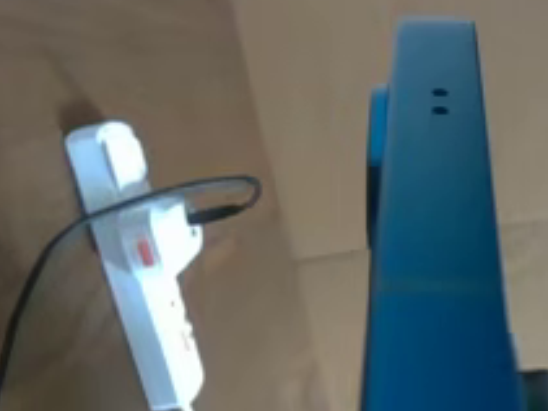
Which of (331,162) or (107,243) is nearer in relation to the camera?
(107,243)

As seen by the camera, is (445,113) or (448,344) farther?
(445,113)

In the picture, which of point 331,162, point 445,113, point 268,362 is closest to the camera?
point 445,113

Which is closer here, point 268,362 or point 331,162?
point 268,362

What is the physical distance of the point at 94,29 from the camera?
2.234ft

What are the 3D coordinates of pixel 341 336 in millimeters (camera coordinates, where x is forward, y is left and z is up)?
(1045, -86, -163)

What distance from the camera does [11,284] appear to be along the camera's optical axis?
20.19 inches

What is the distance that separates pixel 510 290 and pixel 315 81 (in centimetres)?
32.9

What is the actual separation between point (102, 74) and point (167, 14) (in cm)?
17.2

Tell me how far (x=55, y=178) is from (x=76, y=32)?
0.421 ft

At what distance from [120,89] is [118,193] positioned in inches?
5.09

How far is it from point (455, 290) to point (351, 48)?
0.908 meters

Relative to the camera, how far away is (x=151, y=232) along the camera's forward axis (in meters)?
0.581

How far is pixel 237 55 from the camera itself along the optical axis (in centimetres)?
99.5

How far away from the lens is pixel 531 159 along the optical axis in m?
0.930

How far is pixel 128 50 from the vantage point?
2.404ft

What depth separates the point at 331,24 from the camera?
0.974 metres

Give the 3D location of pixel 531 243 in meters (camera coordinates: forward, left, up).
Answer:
(0.946, -0.297, -0.042)

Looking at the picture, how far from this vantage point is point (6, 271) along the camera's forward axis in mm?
511

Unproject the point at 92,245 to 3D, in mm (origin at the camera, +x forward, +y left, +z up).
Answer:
(606, 121, -29)

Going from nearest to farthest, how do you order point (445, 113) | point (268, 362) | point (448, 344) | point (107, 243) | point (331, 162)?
1. point (448, 344)
2. point (445, 113)
3. point (107, 243)
4. point (268, 362)
5. point (331, 162)

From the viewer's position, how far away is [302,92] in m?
0.998

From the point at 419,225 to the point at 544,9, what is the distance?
87.8cm
